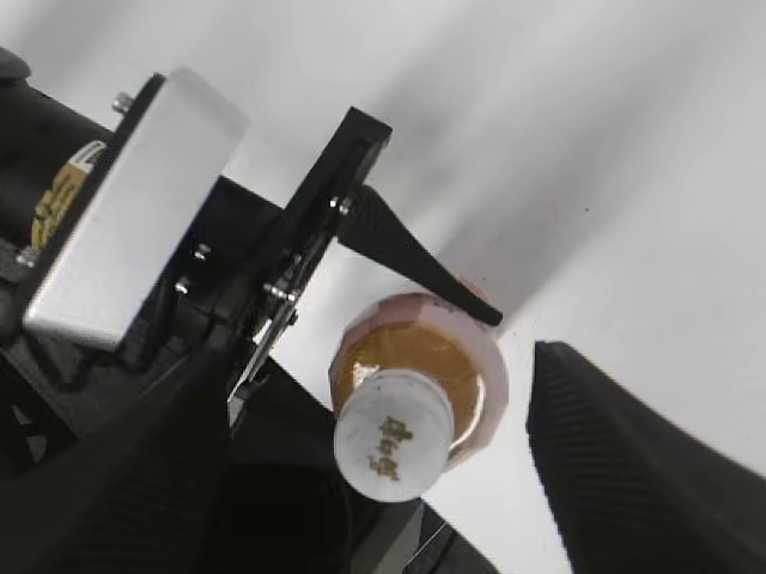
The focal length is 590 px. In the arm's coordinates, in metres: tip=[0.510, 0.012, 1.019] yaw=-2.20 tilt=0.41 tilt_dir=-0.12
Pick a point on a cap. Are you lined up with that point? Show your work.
Cap: pixel (394, 434)
Spot straight below the gripper: (421, 328)
Offset right in the picture ≈ -0.001 m
Offset up in the picture ≈ -0.018 m
Picture right, in the arm's axes = (cos(yaw), sin(yaw)) = (cos(-2.20), sin(-2.20)) = (-0.589, -0.808)
Picture up, in the arm's axes = (-sin(yaw), cos(yaw)) = (0.808, -0.589)
Move = offset right * picture right + offset up * picture up = -0.001 * (-0.589, -0.808) + (-0.018) * (0.808, -0.589) = (-0.014, 0.011) m
New position = tip + move = (0.510, 0.012) + (-0.014, 0.011) = (0.496, 0.023) m
Length of the move = sqrt((-0.014)^2 + 0.011^2) = 0.018 m
Lined up (within 0.02 m)? 0.018 < 0.02, so yes
